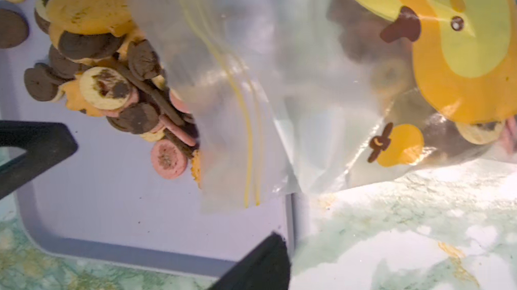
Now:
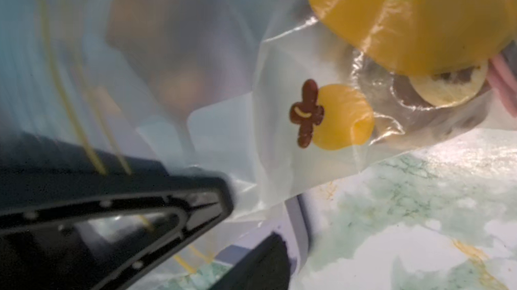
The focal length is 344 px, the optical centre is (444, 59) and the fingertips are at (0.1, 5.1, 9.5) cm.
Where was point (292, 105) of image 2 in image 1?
[373, 137]
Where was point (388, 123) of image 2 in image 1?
[436, 151]
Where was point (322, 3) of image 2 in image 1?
[423, 71]
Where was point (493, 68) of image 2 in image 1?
[507, 123]
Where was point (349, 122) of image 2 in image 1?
[404, 150]
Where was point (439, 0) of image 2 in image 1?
[492, 78]
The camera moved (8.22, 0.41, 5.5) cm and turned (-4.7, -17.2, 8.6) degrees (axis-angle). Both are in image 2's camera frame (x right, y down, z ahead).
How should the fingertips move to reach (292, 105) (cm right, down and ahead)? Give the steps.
Match in image 1: (373, 137)
Lens distortion: small
Without the rotation = (373, 137) rotated by (4.7, 17.2, -8.6) degrees = (487, 109)
Disparity in x = 487 - 292 = 195 px
Pixels from centre = 487 - 444 = 43 px
Depth = (focal length * move right - pixels from centre * move ahead) / disparity = (344 * 8.22 - 43 * 5.5) / 195 = (2827.68 - 236.5) / 195 = 2591.18 / 195 = 13.3 cm
Right of the camera = (x - centre x) * depth / focal length = (292 - 444) * 13.3 / 344 = -5.9 cm
Down from the camera = (y - centre y) * depth / focal length = (105 - 59) * 13.3 / 344 = 1.8 cm
From the fingertips = (right, down, depth) - fingertips = (-5.9, 1.8, 13.3) - (0.1, 5.1, 9.5) = (-6.0, -3.3, 3.8) cm
Between the fingers? no
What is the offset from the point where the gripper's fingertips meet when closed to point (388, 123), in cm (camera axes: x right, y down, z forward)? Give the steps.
Match in image 1: (436, 151)
Lens distortion: small
Without the rotation = (436, 151) rotated by (4.7, 17.2, -8.6) degrees = (553, 117)
Disparity in x = 553 - 388 = 165 px
Pixels from centre = 553 - 444 = 109 px
Depth = (focal length * move right - pixels from centre * move ahead) / disparity = (344 * 8.22 - 109 * 5.5) / 165 = (2827.68 - 599.5) / 165 = 2228.18 / 165 = 13.5 cm
Right of the camera: about -2.2 cm
Down from the camera: about 2.3 cm
From the fingertips = (right, down, depth) - fingertips = (-2.2, 2.3, 13.5) - (0.1, 5.1, 9.5) = (-2.3, -2.8, 4.0) cm
Between the fingers? no
